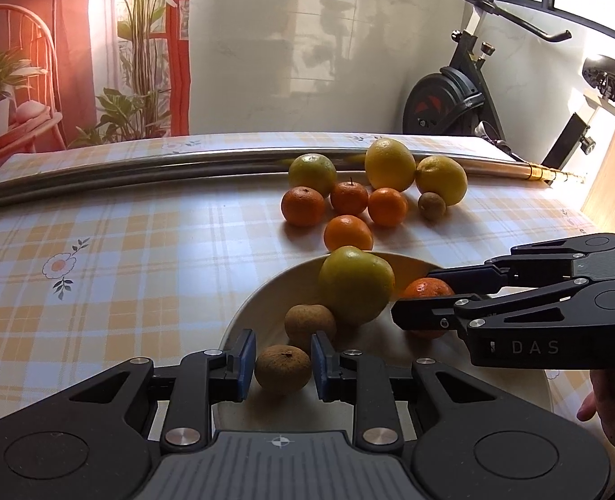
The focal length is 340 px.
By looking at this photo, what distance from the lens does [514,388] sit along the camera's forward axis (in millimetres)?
170

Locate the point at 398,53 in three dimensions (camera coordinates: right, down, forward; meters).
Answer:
(0.451, -0.936, 1.368)

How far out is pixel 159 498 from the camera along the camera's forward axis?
40 millimetres

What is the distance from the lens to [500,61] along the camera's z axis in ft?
3.708

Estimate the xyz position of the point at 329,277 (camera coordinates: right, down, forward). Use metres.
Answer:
(0.013, 0.016, 0.193)

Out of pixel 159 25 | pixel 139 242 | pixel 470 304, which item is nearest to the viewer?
pixel 470 304

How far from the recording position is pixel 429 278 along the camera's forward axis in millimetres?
204

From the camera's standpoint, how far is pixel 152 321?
0.647 feet

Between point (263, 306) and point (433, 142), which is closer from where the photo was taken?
point (263, 306)

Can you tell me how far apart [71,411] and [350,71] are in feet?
5.273

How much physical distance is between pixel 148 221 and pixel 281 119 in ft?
4.285

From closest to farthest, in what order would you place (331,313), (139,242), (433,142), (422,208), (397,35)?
(331,313)
(139,242)
(422,208)
(433,142)
(397,35)

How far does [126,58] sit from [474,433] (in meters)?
1.082

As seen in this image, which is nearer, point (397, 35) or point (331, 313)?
point (331, 313)

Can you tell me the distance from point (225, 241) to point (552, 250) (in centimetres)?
24.7

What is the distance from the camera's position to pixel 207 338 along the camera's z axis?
195mm

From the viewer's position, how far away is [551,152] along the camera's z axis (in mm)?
792

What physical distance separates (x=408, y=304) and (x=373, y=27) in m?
1.527

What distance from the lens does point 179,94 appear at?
1017 mm

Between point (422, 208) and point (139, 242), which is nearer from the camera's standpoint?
point (139, 242)

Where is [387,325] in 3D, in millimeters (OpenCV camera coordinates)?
(53, 50, 215)

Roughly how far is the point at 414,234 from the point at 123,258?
25.9 cm

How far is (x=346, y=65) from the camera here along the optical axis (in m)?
1.361
